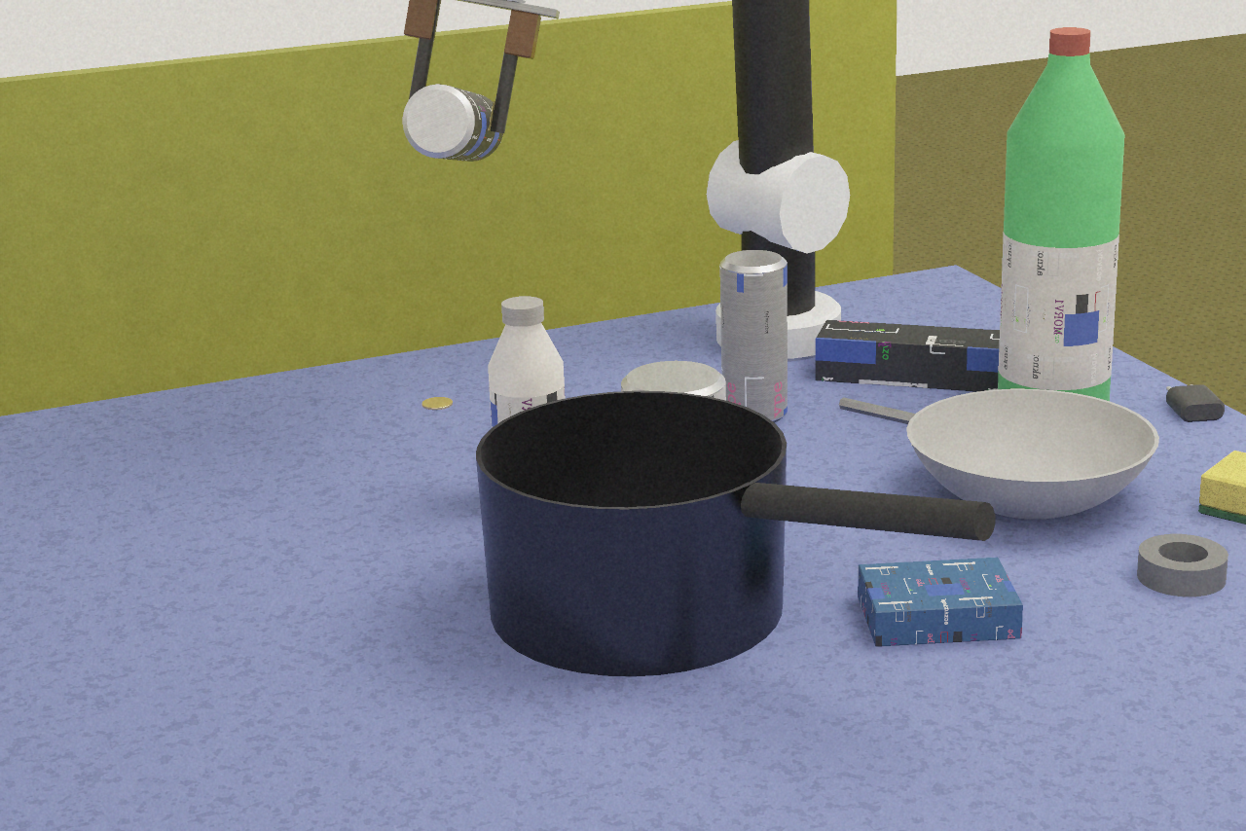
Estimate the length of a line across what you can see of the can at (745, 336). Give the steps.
True size ~ 5.2 cm
Opposite edges: (721, 336), (787, 336)
Apparent size = 787 - 721 = 66 px
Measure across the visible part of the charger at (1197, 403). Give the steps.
True size ~ 4.3 cm
Opposite edges: (1167, 403), (1223, 403)
Apparent size = 1223 - 1167 = 56 px
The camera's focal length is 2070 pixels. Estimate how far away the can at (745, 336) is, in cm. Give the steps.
Depth = focal length * true size / apparent size = 2070 * 5.2 / 66 = 163.1 cm
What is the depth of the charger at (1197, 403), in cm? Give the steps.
Depth = focal length * true size / apparent size = 2070 * 4.3 / 56 = 158.9 cm
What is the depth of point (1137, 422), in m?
1.521
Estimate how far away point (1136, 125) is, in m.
5.972
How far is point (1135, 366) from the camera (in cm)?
176.4
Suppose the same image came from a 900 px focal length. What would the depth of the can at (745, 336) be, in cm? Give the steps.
Depth = focal length * true size / apparent size = 900 * 5.2 / 66 = 70.9 cm
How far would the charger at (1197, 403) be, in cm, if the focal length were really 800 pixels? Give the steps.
Depth = focal length * true size / apparent size = 800 * 4.3 / 56 = 61.4 cm
